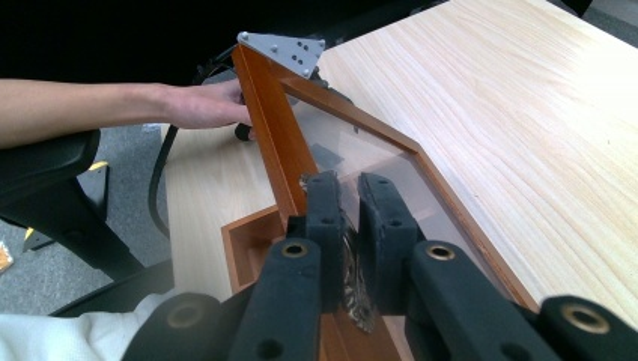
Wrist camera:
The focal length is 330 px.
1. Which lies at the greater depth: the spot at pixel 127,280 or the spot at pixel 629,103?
The spot at pixel 127,280.
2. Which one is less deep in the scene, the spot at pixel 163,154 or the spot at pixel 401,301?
The spot at pixel 401,301.
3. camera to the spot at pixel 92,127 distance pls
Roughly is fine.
14 in.
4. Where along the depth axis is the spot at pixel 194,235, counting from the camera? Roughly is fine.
15 in.
